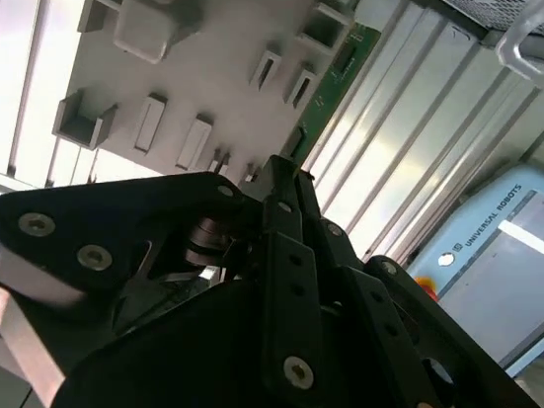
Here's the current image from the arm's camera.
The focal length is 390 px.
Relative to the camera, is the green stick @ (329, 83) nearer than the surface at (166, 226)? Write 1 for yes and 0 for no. 0
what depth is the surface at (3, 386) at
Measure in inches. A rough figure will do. 49 in
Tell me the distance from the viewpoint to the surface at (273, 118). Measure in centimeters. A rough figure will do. 37 cm
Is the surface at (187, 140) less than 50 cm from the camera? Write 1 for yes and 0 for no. 1
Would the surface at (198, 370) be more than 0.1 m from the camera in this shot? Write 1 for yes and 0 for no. 0
